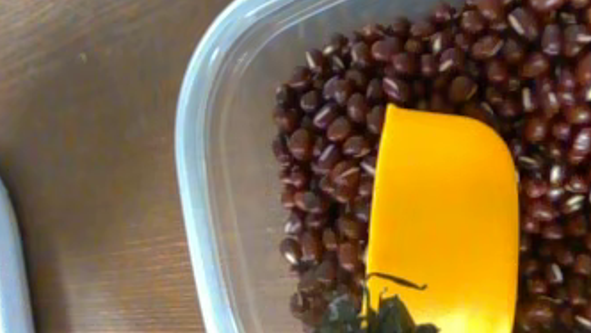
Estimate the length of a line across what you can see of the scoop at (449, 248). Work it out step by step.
True size ≈ 3.4 cm
Edge pixels: (368, 241), (517, 254)
Size in pixels = sqrt((517 - 368)^2 + (254 - 241)^2) = 150 px
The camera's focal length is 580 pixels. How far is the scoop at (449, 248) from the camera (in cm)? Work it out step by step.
Depth = focal length * true size / size in pixels = 580 * 3.4 / 150 = 13.1 cm
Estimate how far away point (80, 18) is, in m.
0.290
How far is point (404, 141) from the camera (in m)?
0.130
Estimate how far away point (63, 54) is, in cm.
29.7
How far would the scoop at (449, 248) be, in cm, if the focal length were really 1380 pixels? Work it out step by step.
Depth = focal length * true size / size in pixels = 1380 * 3.4 / 150 = 31.3 cm
